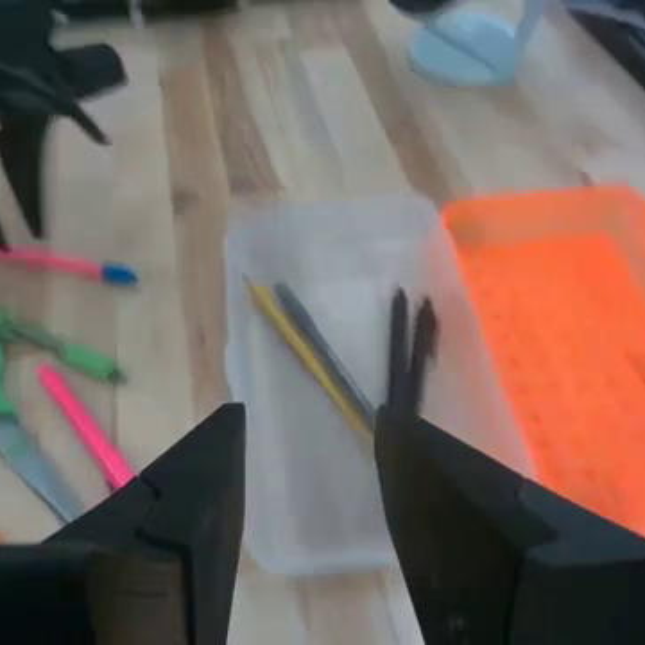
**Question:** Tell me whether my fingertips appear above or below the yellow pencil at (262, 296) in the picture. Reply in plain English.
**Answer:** In the picture, the fingertips are below the yellow pencil at (262, 296).

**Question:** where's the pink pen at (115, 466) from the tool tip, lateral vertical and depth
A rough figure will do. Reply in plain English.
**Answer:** To get to the pink pen at (115, 466): 9 cm to the left, 12 cm down and 16 cm forward.

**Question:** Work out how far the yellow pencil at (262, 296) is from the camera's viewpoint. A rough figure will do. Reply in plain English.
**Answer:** It's roughly 36 cm from the lens.

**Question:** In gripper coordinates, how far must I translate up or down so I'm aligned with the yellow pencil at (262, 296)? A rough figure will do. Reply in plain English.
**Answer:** The up/down offset of the yellow pencil at (262, 296) from the tool axis, in gripper coordinates, is 5 cm down.

